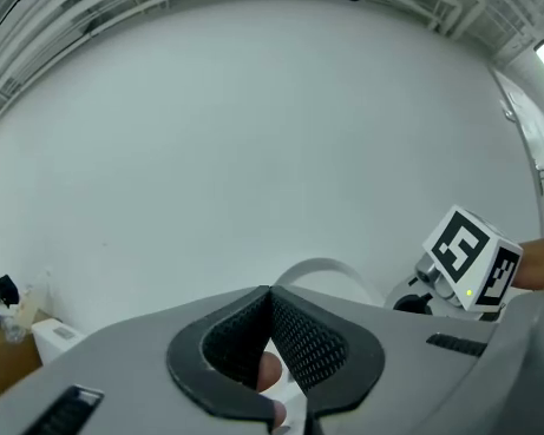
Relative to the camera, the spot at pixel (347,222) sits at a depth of twenty inches.
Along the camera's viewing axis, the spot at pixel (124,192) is twenty inches out.
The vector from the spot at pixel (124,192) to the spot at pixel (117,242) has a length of seven inches.
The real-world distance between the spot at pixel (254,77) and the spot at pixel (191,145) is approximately fifteen inches.
